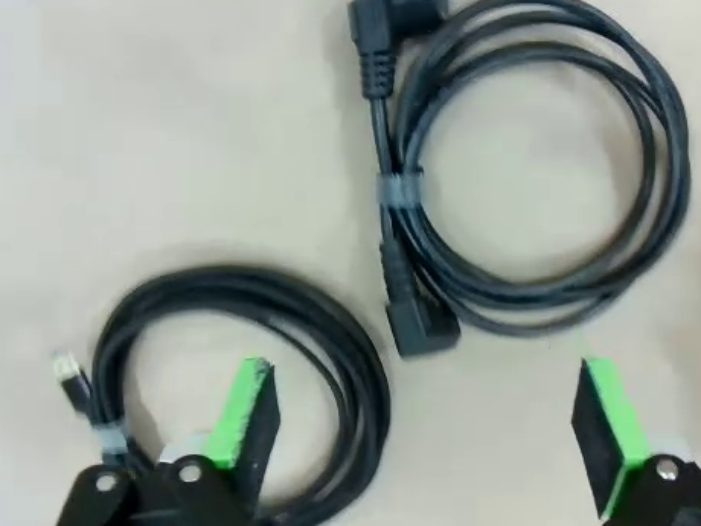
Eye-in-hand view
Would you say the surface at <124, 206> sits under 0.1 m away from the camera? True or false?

False.

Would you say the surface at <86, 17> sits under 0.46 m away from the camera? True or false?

True.

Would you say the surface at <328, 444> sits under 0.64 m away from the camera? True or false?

True.

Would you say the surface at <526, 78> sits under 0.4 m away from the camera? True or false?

True.

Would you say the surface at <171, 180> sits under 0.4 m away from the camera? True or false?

True.

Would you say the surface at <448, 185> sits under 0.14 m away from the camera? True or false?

False.

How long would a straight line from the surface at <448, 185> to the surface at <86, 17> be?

Roughly 0.189 m in a straight line.

